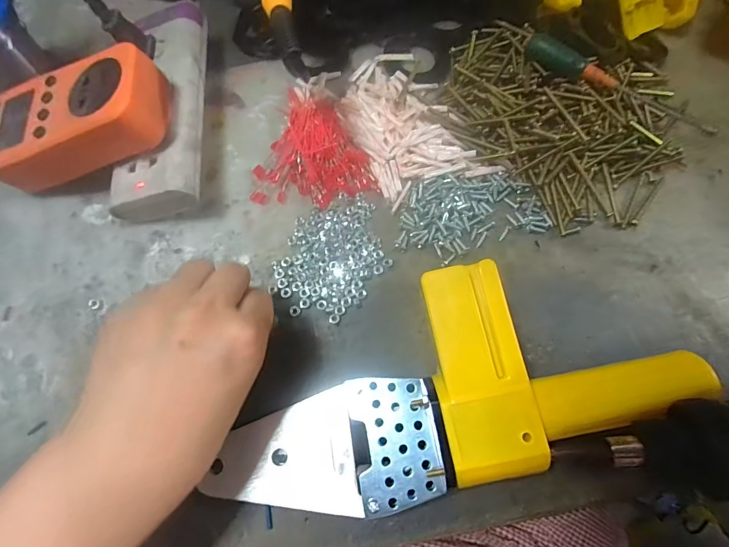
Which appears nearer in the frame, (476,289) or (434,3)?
(476,289)

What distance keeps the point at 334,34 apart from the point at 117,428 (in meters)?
0.340

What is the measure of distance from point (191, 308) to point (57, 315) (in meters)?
0.154

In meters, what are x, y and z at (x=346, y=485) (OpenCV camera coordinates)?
(-0.010, 0.115, 0.209)

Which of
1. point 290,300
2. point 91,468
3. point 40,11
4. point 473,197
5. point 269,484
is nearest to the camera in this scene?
point 91,468

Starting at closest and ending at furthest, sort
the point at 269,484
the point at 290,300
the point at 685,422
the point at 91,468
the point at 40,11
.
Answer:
the point at 91,468, the point at 685,422, the point at 269,484, the point at 290,300, the point at 40,11

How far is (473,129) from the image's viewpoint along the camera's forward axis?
0.985ft

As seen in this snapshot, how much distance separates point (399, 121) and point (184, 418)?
253 millimetres

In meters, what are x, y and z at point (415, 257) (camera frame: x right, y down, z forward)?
(0.037, -0.011, 0.277)

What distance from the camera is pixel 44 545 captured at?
14.1 centimetres

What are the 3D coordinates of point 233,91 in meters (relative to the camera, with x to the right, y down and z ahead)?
(-0.109, -0.151, 0.321)

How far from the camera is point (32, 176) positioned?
0.259 m

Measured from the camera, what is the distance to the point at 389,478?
207mm

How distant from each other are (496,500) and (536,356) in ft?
0.300

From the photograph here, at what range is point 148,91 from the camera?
237 millimetres

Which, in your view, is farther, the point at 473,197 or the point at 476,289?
the point at 473,197

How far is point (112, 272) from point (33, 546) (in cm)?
16.9

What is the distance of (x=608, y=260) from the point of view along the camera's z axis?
284 millimetres

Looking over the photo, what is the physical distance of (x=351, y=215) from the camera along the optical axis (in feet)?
0.932

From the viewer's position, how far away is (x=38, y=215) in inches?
10.94

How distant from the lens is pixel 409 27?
35.1cm

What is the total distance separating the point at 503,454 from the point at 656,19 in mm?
388

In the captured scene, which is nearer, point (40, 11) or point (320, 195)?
point (320, 195)
